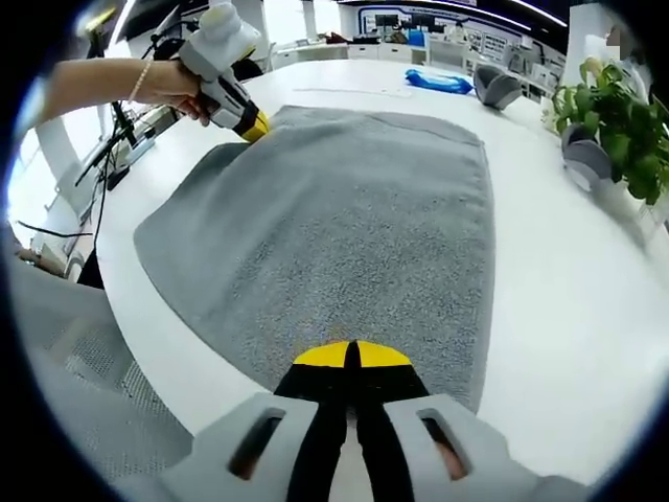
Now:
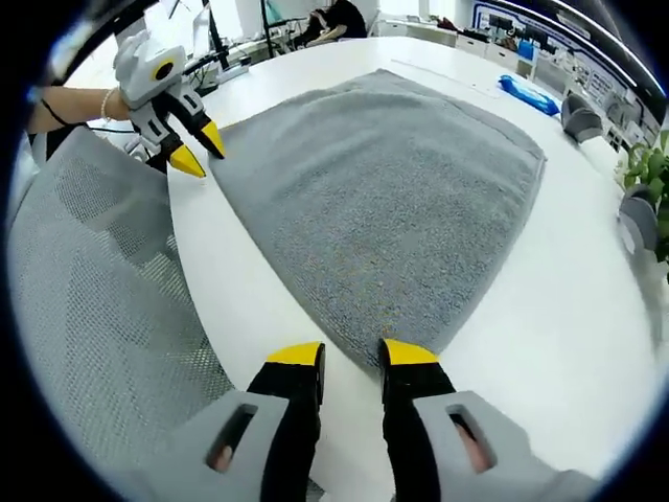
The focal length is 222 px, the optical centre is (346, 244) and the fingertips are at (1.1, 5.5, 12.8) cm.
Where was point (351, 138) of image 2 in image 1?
[283, 197]
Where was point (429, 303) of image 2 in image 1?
[441, 353]
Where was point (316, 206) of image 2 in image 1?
[275, 299]
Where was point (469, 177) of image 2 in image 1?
[426, 198]
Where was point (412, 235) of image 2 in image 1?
[394, 294]
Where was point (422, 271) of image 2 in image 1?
[421, 327]
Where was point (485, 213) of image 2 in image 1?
[457, 234]
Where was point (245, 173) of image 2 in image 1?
[183, 275]
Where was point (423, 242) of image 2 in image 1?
[410, 295]
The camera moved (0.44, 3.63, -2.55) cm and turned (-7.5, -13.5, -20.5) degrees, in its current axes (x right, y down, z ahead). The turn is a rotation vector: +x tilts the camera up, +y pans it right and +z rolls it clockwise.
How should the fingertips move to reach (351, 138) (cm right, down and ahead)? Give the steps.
Match in image 1: (283, 197)
Lens distortion: too large to triangulate
Depth: about 22.2 cm
Right of the camera: about 0.6 cm
Down from the camera: about -11.5 cm
Offset = (right, down, depth) - fingertips = (0.6, -11.5, 22.2) - (1.1, 5.5, 12.8) = (-0.5, -17.0, 9.4) cm
If I closed now, would that point be between the fingertips? no
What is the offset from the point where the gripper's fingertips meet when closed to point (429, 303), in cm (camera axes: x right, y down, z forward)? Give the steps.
Match in image 1: (441, 353)
Lens distortion: too large to triangulate
Depth: about 13.3 cm
Right of the camera: about 5.4 cm
Down from the camera: about 3.9 cm
Offset = (right, down, depth) - fingertips = (5.4, 3.9, 13.3) - (1.1, 5.5, 12.8) = (4.3, -1.6, 0.5) cm
If I closed now, would that point be between the fingertips? maybe
